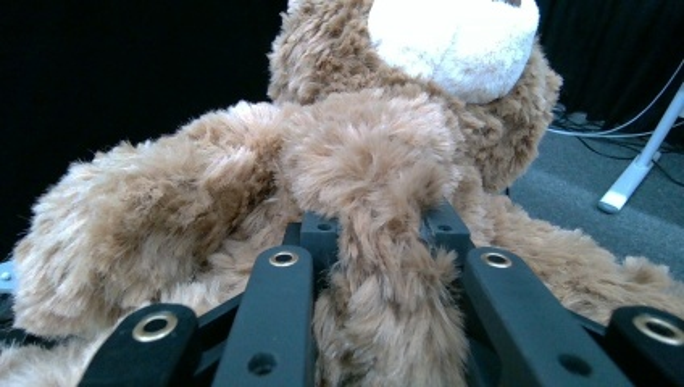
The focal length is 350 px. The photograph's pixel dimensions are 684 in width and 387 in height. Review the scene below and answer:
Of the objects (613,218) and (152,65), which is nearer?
(152,65)

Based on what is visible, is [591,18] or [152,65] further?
[591,18]

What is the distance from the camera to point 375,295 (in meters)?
0.074

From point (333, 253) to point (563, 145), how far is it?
1867mm

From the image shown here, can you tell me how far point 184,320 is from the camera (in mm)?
60

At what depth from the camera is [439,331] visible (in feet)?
0.233

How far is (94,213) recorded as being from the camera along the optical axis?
0.085m

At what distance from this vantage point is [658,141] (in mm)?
1348

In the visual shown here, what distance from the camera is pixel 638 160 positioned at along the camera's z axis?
1.424 m

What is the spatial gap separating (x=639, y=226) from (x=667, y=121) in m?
0.430

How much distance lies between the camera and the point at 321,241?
82 millimetres

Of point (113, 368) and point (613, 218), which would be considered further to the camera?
point (613, 218)

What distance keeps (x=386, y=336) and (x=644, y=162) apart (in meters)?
1.804

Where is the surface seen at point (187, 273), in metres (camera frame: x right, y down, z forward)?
(-0.042, 0.022, 0.097)

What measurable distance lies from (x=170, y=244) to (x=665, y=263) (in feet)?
4.905

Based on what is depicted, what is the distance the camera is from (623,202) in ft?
4.187

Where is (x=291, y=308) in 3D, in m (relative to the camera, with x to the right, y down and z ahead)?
(-0.009, 0.020, 0.060)

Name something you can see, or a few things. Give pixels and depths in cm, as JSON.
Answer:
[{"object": "fur", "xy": [379, 266], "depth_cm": 7.7}]
